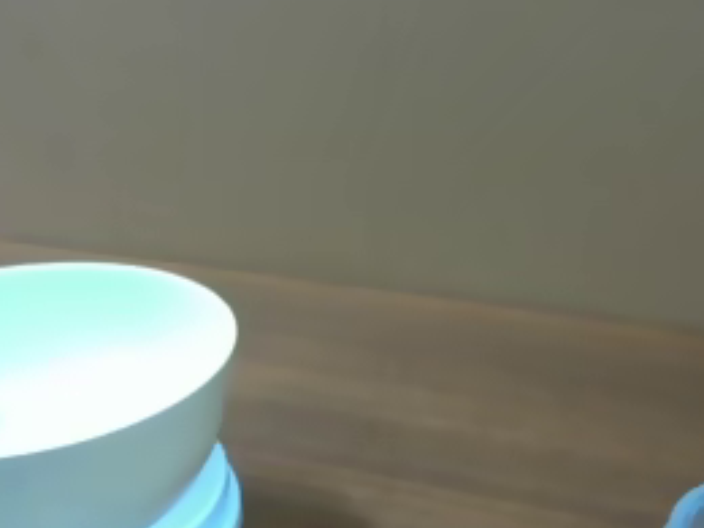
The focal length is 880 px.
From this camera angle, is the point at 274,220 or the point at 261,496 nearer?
the point at 261,496

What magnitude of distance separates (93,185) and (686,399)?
1.578ft

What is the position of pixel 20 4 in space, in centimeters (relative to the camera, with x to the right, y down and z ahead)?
(-24.3, -19.1, 68.7)

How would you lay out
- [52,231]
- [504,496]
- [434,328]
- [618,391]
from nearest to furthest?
1. [504,496]
2. [618,391]
3. [434,328]
4. [52,231]

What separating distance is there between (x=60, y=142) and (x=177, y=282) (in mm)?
358

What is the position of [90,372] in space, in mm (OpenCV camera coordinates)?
(-123, 52, 426)

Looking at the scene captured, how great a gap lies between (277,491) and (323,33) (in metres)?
0.324

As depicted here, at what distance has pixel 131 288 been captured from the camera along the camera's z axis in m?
0.422

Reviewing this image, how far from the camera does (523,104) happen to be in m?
0.583

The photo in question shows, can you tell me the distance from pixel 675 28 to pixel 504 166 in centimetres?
14.0

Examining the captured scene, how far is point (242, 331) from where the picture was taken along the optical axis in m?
0.601

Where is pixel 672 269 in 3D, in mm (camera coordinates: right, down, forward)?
(221, 4, 587)

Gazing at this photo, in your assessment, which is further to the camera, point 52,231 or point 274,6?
point 52,231

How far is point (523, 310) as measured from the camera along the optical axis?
0.629 meters

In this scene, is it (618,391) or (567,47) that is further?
(567,47)

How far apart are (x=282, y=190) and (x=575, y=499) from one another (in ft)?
1.121

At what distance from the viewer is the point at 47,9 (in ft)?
2.234

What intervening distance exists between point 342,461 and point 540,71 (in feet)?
0.941

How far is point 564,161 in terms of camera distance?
0.587 meters

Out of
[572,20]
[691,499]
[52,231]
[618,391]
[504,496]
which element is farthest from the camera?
[52,231]

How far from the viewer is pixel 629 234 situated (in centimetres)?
58.8

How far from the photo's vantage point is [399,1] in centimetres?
58.8

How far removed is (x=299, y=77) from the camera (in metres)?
0.631
